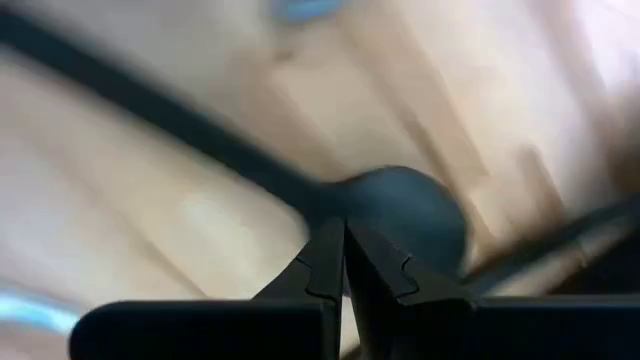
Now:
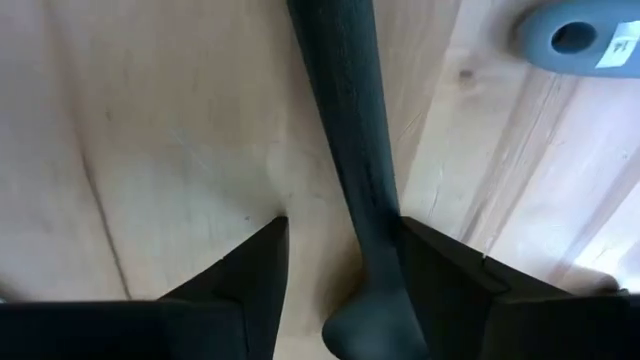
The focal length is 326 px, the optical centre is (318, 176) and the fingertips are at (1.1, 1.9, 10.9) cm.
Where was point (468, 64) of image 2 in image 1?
[273, 47]
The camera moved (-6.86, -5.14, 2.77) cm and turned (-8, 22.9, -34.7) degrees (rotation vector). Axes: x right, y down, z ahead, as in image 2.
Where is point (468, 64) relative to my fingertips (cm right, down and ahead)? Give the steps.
Same point in image 1: (273, 47)
Lens distortion: small
Corrected for the turn = (273, 47) rotated by (8, -22.9, 34.7) degrees = (242, -68)
Shift in x = 242 - 468 = -226 px
Pixels from centre = 242 - 318 = -76 px
Depth = (focal length * move right - pixels from centre * move ahead) / shift = (326 * (-6.86) - (-76) * 2.77) / (-226) = (-2236.36 - (-210.52)) / (-226) = -2025.84 / (-226) = 9.0 cm
Right of the camera = (x - centre x) * depth / focal length = (468 - 318) * 9.0 / 326 = 4.1 cm
Down from the camera = (y - centre y) * depth / focal length = (64 - 176) * 9.0 / 326 = -3.1 cm
Offset = (right, down, depth) - fingertips = (4.1, -3.1, 9.0) - (1.1, 1.9, 10.9) = (3.0, -5.0, -1.9) cm
If I closed now, would that point be between the fingertips? no
